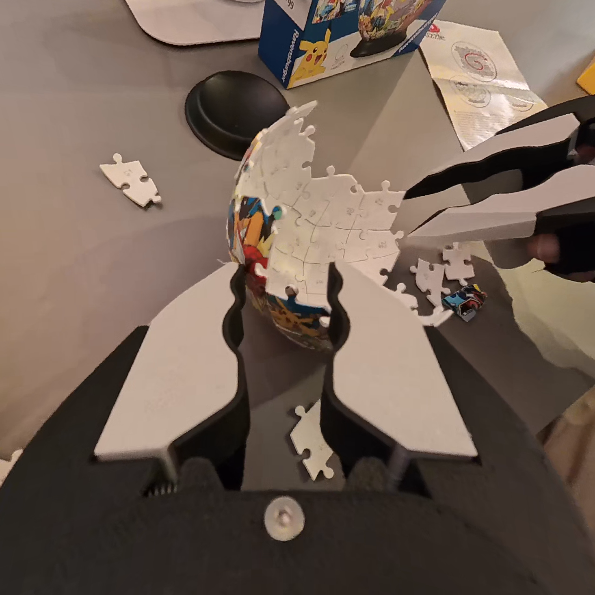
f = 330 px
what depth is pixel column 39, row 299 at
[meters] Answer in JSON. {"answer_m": 0.180}
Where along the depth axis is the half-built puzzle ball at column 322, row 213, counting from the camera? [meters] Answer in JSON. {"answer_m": 0.197}
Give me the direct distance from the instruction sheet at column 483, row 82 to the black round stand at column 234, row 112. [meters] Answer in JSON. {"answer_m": 0.318}
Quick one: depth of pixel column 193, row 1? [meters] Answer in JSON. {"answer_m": 0.293}
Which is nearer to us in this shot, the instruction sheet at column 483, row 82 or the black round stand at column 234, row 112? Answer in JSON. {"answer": "black round stand"}
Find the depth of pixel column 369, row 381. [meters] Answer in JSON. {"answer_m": 0.077}
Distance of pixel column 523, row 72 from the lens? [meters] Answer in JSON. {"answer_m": 0.424}
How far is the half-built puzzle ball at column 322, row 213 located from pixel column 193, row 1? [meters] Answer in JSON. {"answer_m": 0.266}
